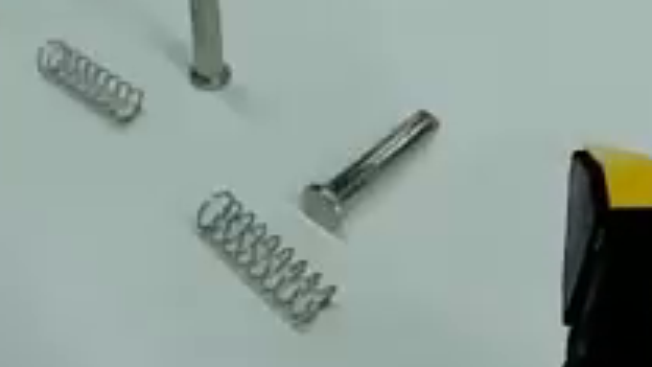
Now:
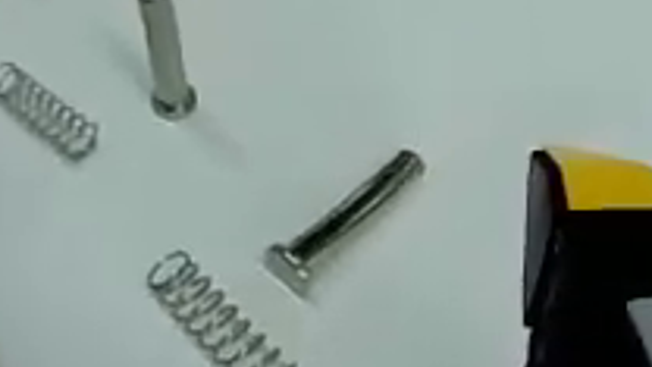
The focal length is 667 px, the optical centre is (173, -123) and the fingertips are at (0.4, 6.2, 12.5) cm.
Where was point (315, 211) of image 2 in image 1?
[346, 159]
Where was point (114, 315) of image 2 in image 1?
[163, 256]
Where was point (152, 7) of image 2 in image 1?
out of view
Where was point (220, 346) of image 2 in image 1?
[266, 275]
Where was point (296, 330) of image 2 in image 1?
[333, 260]
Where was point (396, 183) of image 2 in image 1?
[416, 133]
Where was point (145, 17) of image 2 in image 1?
out of view
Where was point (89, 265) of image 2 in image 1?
[137, 213]
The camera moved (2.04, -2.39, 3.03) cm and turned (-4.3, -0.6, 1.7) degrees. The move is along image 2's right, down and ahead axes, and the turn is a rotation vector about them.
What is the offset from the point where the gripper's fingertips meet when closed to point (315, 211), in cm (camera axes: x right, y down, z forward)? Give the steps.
Same point in image 1: (346, 159)
Lens distortion: too large to triangulate
Estimated depth ≈ 19.1 cm
Right of the camera ≈ 4.5 cm
Down from the camera ≈ 10.7 cm
Offset = (right, down, depth) − fingertips = (4.5, 10.7, 19.1) − (0.4, 6.2, 12.5) = (4.1, 4.5, 6.6) cm
If I closed now, would that point be between the fingertips? no
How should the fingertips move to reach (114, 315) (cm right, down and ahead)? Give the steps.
Same point in image 1: (163, 256)
Lens distortion: too large to triangulate
Estimated depth ≈ 16.5 cm
Right of the camera ≈ -1.7 cm
Down from the camera ≈ 12.9 cm
Offset = (right, down, depth) − fingertips = (-1.7, 12.9, 16.5) − (0.4, 6.2, 12.5) = (-2.1, 6.7, 4.0) cm
If I closed now, would that point be between the fingertips? no
